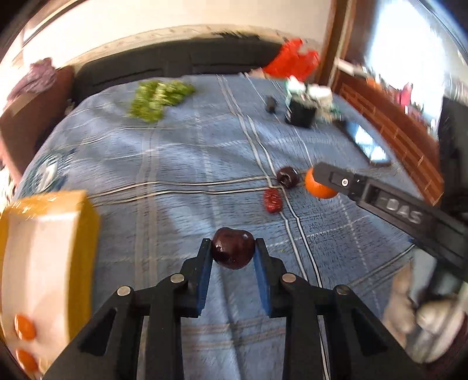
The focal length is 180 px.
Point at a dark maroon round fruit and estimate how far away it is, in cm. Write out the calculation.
Location: (233, 247)
Opposite edges: (229, 268), (236, 229)
Size in the image = √((236 - 229)² + (268 - 229)²) = 40 px
Physical size ≈ 2.6 cm
Distance = focal length × physical size / size in the image = 180 × 2.6 / 40 = 11.7 cm
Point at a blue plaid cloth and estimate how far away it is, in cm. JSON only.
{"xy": [164, 184], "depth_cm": 19.9}
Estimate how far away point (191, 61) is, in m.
0.992
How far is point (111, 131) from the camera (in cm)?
26.2
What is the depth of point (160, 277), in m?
0.139
